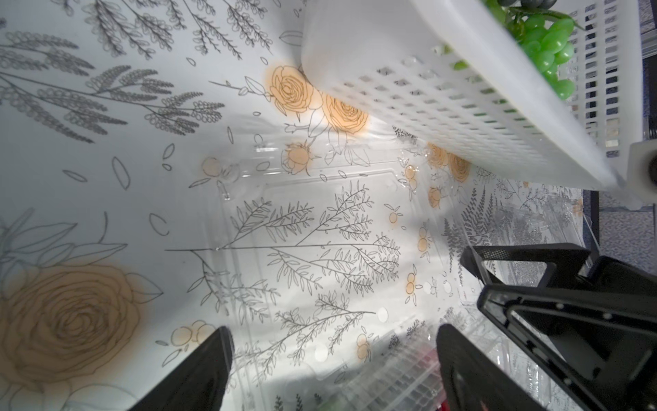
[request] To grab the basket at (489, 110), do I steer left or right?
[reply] right
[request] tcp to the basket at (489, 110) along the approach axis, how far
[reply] 51 millimeters
